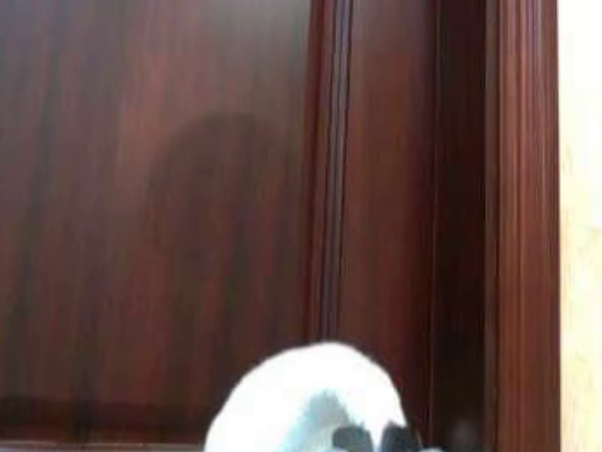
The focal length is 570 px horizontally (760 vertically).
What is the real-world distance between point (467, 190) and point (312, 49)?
20.3 centimetres

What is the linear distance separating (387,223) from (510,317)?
157 millimetres

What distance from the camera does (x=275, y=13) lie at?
618 millimetres

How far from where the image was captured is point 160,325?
53.9 centimetres

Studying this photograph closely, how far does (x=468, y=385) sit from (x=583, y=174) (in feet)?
0.72

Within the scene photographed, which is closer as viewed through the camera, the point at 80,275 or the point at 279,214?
the point at 80,275

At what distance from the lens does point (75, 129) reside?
0.54 metres

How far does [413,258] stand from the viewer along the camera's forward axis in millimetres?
631

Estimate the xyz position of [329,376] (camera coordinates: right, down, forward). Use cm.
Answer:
(1.1, 4.2, 21.0)

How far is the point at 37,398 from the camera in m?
0.50

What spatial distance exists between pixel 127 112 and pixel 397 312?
1.034ft

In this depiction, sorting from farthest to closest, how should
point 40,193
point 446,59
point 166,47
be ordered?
1. point 446,59
2. point 166,47
3. point 40,193

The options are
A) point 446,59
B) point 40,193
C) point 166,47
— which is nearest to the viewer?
point 40,193

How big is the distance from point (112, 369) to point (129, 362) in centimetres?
1.5

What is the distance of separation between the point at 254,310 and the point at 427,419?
205 mm

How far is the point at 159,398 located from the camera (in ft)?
1.74

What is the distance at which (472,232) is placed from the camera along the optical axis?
58.1 centimetres

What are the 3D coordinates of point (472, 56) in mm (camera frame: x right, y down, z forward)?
(189, -140, 617)

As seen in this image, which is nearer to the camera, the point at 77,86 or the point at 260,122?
the point at 77,86

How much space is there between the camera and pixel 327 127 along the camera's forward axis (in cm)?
62.1

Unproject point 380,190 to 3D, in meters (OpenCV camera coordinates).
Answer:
(0.089, -0.029, 0.630)

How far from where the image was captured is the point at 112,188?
1.775 ft

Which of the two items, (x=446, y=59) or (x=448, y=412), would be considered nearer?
(x=448, y=412)
